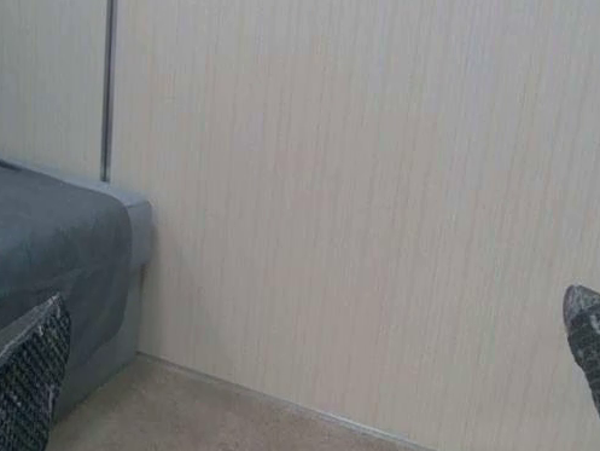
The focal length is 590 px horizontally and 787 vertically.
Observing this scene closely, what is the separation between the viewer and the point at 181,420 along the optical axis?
3.873ft

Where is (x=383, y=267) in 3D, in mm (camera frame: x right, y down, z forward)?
(166, 68, 1204)

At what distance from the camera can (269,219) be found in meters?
1.26

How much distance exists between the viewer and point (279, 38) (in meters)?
1.19

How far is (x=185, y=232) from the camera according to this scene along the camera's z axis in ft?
4.35

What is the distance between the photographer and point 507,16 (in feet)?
3.49

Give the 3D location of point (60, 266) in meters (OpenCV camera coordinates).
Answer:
(-0.418, 0.055, 1.002)

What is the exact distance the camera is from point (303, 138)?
1.21 meters

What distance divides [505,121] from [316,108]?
13.80 inches

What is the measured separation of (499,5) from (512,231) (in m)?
0.30

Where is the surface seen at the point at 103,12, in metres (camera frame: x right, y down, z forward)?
(-0.433, -0.346, 1.298)

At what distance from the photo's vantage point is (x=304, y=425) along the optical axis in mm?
1249

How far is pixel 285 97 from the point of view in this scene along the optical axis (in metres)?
1.21

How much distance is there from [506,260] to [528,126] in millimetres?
189

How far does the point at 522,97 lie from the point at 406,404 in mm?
507

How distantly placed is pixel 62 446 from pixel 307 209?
590 mm

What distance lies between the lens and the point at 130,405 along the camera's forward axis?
1190 mm

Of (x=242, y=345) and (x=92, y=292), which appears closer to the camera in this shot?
(x=92, y=292)

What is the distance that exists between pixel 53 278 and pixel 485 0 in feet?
2.71

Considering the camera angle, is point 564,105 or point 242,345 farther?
point 242,345
